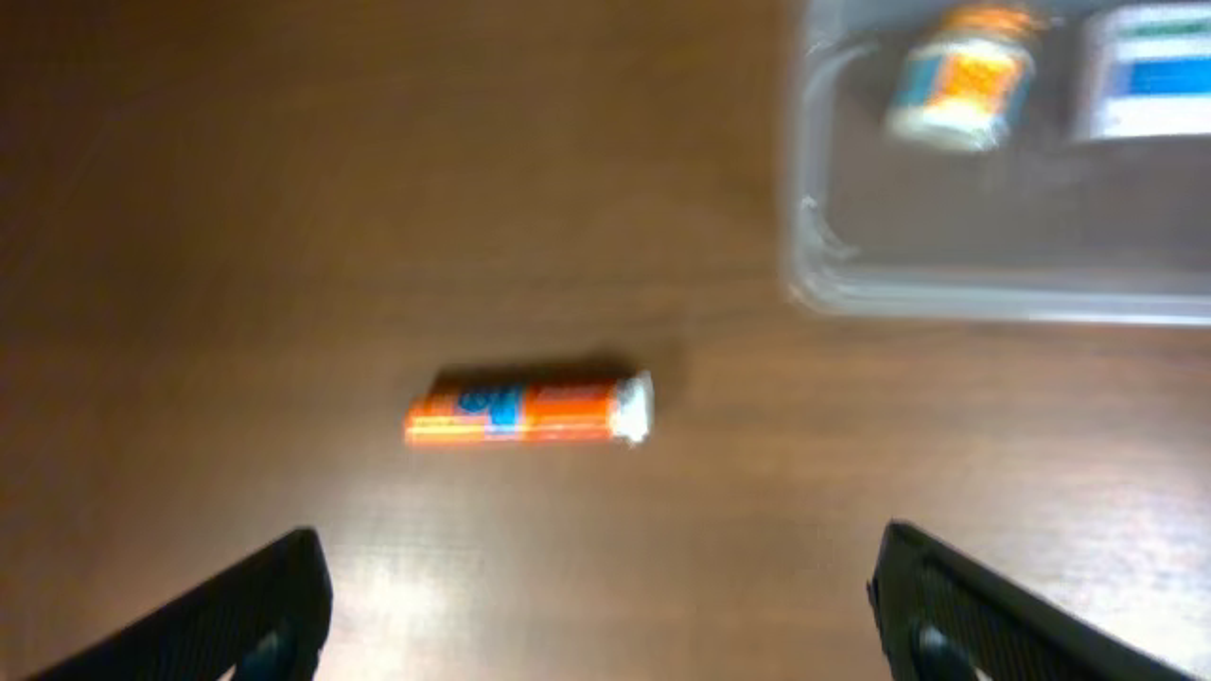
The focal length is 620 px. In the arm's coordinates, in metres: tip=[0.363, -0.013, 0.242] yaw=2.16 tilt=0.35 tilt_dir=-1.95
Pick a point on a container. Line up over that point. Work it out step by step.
Container: at (1049, 227)
Where the gripper would land: (699, 329)
Offset right in the picture ≈ 0.165 m
Offset up in the picture ≈ 0.057 m
Picture right, in the arm's axes = (cos(yaw), sin(yaw)) = (cos(2.16), sin(2.16)) = (-0.556, 0.831)
Picture up, in the arm's axes = (-sin(yaw), cos(yaw)) = (-0.831, -0.556)
Move = offset right × picture right + offset up × picture up = 0.165 × (-0.556, 0.831) + 0.057 × (-0.831, -0.556) = (-0.139, 0.105) m
Target = tip + move = (0.363, -0.013) + (-0.139, 0.105) = (0.224, 0.092) m
Length of the move = √((-0.139)² + 0.105²) = 0.174 m
Lined up before moving (within 0.02 m)? 0.174 ≥ 0.02, so no
